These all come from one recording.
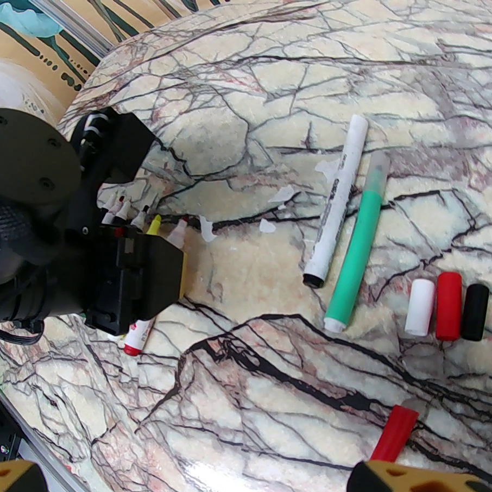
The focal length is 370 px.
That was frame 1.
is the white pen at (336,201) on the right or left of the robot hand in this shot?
Right
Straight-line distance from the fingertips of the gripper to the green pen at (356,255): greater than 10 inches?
No
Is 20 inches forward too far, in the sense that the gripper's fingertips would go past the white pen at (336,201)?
Yes
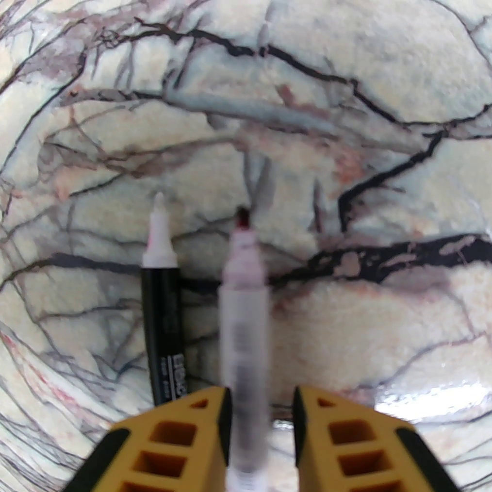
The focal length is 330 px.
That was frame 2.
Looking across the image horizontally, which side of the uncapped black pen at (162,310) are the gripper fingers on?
Right
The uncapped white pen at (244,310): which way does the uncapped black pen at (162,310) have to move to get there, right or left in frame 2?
Right
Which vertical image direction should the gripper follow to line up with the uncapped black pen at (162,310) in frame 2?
Up
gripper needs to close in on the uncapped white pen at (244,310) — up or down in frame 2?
Up
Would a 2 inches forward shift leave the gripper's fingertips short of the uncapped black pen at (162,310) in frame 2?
No
